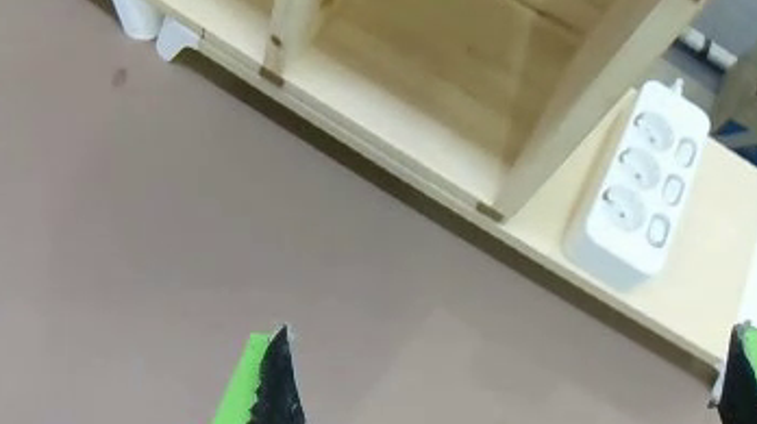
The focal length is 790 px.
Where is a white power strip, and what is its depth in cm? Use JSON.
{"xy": [621, 231], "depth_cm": 57.3}
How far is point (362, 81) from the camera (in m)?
0.586
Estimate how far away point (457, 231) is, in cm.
63.0
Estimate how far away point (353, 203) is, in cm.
61.0
